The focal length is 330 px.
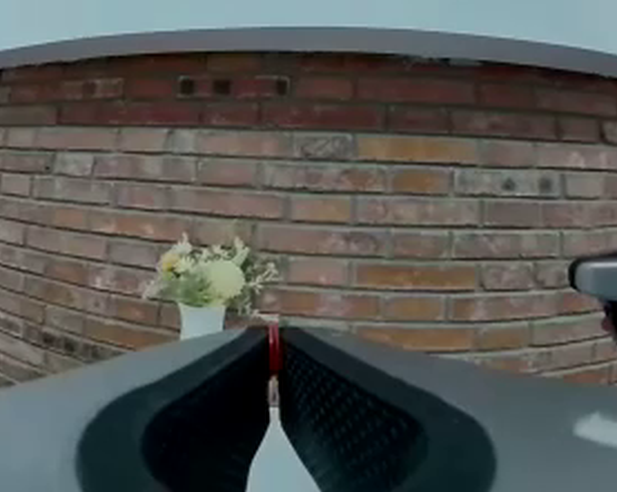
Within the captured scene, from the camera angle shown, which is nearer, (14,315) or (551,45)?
(551,45)

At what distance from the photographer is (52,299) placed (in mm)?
645

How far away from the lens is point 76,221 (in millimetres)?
623

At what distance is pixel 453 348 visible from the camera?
0.64 meters

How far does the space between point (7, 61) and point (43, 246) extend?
0.44 meters

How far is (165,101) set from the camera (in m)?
0.59

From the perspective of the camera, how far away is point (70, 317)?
2.126 ft

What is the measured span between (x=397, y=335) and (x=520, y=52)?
1.814 feet

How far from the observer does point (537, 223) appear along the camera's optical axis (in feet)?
2.00

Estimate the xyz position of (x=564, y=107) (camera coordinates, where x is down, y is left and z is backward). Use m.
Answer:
(-0.254, -0.541, -0.580)

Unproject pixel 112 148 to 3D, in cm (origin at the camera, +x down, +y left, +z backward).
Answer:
(-19.2, 40.8, -60.4)

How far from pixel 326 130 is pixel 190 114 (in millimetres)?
270

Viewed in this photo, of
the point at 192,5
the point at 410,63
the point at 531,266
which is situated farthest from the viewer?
the point at 531,266

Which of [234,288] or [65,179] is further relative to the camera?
[65,179]

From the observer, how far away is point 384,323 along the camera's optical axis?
63.3 centimetres

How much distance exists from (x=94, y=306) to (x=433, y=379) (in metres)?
0.75

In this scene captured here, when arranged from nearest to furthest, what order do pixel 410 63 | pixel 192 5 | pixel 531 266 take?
pixel 192 5
pixel 410 63
pixel 531 266

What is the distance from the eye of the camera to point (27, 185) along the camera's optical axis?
617 millimetres

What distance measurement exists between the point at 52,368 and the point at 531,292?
40.92 inches

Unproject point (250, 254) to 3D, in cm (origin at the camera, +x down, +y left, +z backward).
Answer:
(1.8, 10.6, -62.4)

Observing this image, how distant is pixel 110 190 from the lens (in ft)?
2.02

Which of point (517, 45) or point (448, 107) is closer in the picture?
point (517, 45)

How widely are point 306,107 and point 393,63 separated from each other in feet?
0.63
